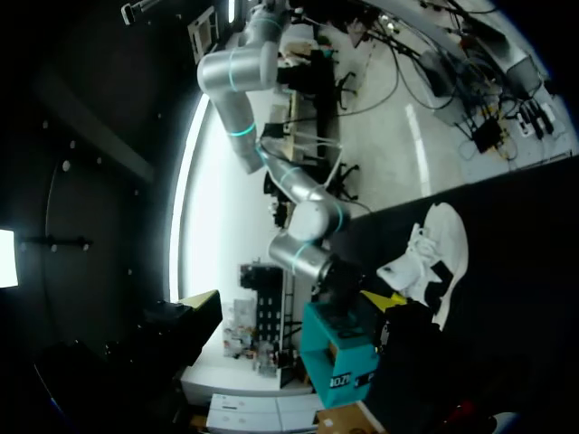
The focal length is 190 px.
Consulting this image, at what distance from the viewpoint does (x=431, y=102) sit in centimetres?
64.8

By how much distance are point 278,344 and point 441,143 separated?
130.21 inches

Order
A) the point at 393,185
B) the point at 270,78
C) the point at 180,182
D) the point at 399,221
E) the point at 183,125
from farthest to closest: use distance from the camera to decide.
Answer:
the point at 183,125 > the point at 180,182 > the point at 393,185 > the point at 399,221 > the point at 270,78

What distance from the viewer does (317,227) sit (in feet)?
1.471

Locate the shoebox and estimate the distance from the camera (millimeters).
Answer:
(339, 363), 410 millimeters

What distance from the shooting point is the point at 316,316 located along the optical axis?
2.122 feet

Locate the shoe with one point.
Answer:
(436, 258)

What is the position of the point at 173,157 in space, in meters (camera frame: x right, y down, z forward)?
(-2.126, -1.171, 2.830)

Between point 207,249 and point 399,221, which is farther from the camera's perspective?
point 207,249

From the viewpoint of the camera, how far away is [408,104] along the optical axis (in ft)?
3.906

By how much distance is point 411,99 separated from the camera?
44.88 inches

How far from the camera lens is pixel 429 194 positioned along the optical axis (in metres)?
1.099

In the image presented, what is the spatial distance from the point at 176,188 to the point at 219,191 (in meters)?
0.796

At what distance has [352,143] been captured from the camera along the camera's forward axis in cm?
231.9

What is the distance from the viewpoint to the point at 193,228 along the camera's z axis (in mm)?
3015

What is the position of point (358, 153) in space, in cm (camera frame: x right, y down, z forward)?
(83.5, -86.0, 215.5)

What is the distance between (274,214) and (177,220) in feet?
5.096

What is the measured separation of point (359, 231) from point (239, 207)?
2719mm

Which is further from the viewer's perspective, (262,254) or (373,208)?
(262,254)
